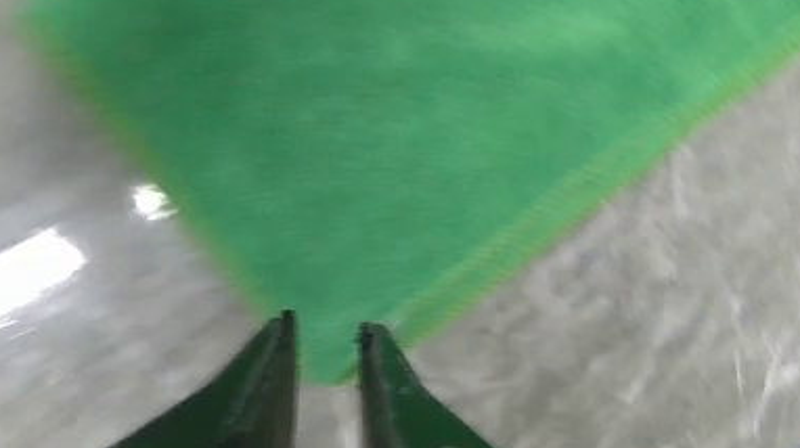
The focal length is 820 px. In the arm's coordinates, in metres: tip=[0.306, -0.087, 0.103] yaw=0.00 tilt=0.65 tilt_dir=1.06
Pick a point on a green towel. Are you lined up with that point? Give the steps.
Green towel: at (434, 7)
Going straight down, the gripper lands at: (233, 209)
Error right in the image ~ 0.058 m
Error up in the image ~ 0.054 m
Image right, in the arm's axes = (cos(yaw), sin(yaw)) = (cos(0.00), sin(0.00)) = (1.000, 0.000)
Image up, in the arm's axes = (-sin(yaw), cos(yaw)) = (0.000, 1.000)
Move = error right * image right + error up * image up = 0.058 * (1.000, 0.000) + 0.054 * (0.000, 1.000) = (0.058, 0.054) m
New position = tip + move = (0.306, -0.087) + (0.058, 0.054) = (0.364, -0.033) m
Length of the move = sqrt(0.058**2 + 0.054**2) = 0.079 m
Lined up (within 0.02 m)? 0.079 >= 0.02, so no
